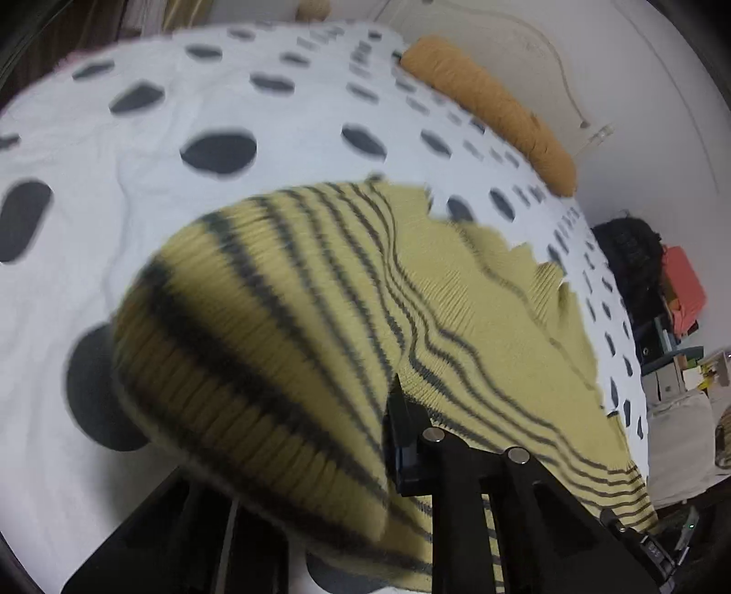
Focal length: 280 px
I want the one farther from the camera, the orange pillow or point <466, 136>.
Farther: the orange pillow
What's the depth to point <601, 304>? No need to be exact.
It's roughly 21 inches from the lens.
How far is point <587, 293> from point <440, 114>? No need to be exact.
Straight line: 20 inches.
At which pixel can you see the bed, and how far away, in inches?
<137, 229>, 5 inches
